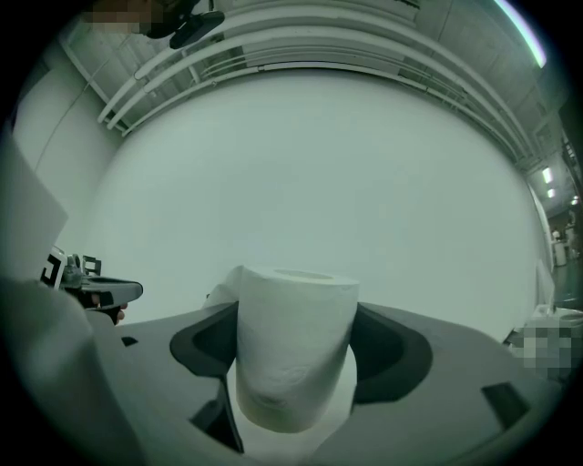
Hey, which is nearer the camera, the surface at x=270, y=163 or the surface at x=383, y=251?
The surface at x=383, y=251.
Estimate the depth separation of the surface at x=177, y=270 relative to the roll at x=293, y=342.
0.28 m.
Checking: how far is the surface at x=227, y=272 from my camera right now?
0.32 m.
From the camera, how far is the surface at x=276, y=115?
0.50 m.
What's the depth to the surface at x=189, y=255?
0.34 m.
